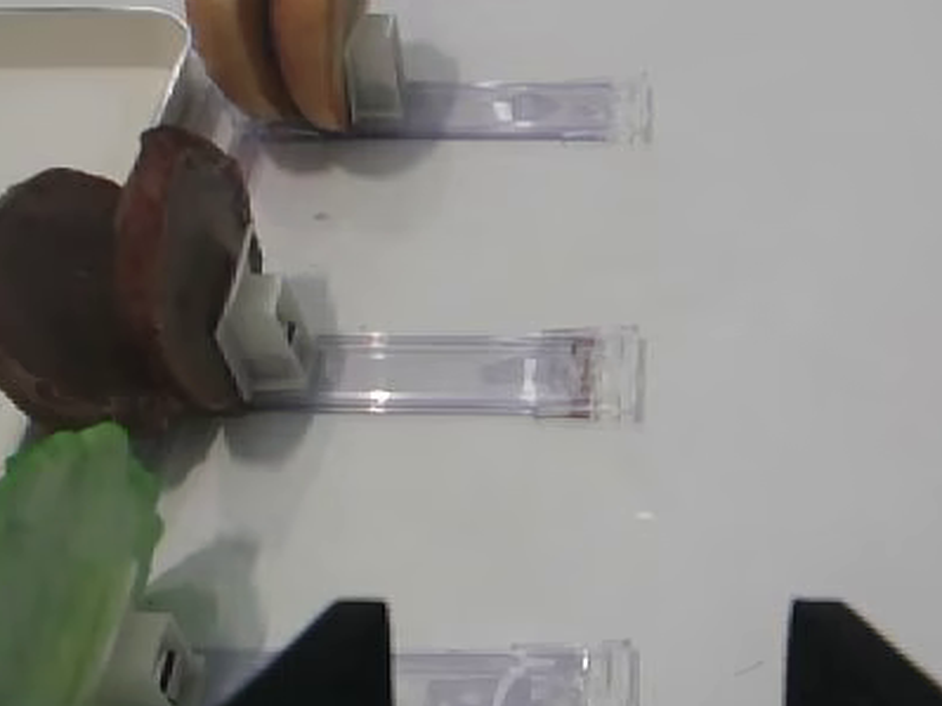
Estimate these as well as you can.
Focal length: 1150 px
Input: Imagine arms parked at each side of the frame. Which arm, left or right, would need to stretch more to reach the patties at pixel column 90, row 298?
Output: Right
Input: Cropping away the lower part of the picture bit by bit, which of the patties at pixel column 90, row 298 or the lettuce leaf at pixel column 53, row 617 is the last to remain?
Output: The patties
